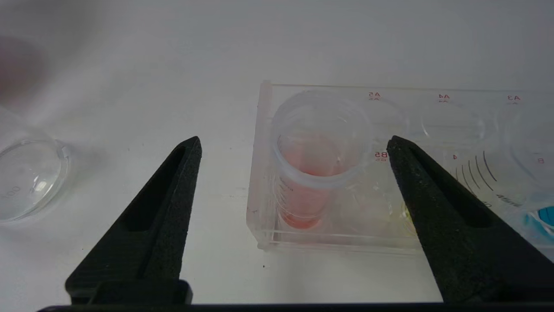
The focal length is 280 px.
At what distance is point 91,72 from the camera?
269 mm

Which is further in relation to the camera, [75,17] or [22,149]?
[75,17]

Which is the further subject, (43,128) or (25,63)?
(25,63)

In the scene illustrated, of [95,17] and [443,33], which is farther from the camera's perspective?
[95,17]

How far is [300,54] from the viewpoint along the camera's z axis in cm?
27.0

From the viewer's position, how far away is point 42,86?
10.38 inches

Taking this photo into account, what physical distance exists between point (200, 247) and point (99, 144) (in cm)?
12.6

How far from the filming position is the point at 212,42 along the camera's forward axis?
0.282 m

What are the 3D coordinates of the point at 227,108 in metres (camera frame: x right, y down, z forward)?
(-0.041, -0.039, 0.245)

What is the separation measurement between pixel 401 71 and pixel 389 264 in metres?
0.171

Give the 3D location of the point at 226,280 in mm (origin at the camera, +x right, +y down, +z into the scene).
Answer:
(-32, 84, 185)

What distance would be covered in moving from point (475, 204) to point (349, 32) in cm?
24.3

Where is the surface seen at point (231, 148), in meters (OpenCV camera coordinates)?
(-0.035, -0.004, 0.228)

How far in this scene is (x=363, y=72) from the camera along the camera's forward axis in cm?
25.8

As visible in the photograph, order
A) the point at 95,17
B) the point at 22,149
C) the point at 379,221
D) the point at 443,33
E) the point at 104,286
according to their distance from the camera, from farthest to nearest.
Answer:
the point at 95,17 → the point at 443,33 → the point at 22,149 → the point at 379,221 → the point at 104,286

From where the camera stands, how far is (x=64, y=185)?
21.8cm

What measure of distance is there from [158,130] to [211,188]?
0.242 feet

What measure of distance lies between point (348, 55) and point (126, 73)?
21.4cm

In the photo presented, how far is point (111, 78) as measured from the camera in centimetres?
26.5

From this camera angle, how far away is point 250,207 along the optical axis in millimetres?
205

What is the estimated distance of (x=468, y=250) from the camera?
0.071 m

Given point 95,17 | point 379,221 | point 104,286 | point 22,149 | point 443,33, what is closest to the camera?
point 104,286

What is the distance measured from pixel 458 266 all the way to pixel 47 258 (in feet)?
0.805
